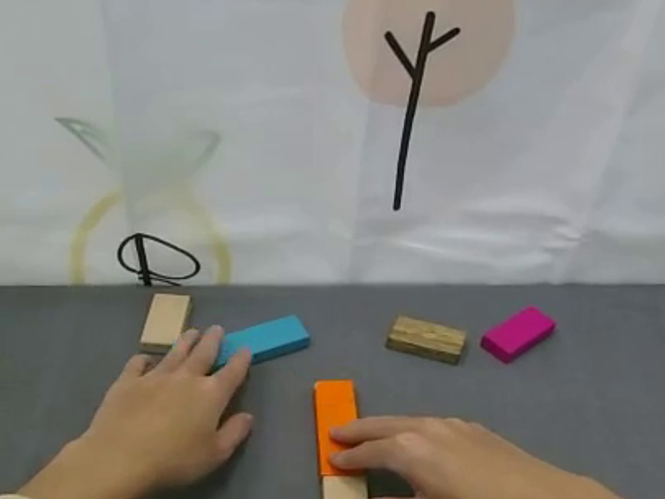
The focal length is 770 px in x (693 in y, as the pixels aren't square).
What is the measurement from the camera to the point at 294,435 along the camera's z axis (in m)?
0.53

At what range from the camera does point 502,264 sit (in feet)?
2.20

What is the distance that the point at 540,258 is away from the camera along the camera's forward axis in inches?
26.21

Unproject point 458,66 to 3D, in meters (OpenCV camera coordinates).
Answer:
(0.085, -0.135, 0.541)

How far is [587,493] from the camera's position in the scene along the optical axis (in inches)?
15.67

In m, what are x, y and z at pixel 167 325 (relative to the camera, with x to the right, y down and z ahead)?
(-0.132, 0.068, 0.613)

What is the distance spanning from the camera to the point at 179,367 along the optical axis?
1.677 ft

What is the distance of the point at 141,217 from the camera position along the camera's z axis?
0.61 meters

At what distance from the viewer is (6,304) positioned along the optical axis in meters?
0.64

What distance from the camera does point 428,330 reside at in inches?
24.33

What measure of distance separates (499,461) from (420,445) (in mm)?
46

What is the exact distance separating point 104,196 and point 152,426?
24.4 cm

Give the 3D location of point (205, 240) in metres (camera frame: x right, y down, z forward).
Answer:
(-0.104, -0.007, 0.638)

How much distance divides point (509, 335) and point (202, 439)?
279mm

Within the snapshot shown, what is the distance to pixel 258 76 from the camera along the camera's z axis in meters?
0.54

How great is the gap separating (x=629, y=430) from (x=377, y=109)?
0.32 metres
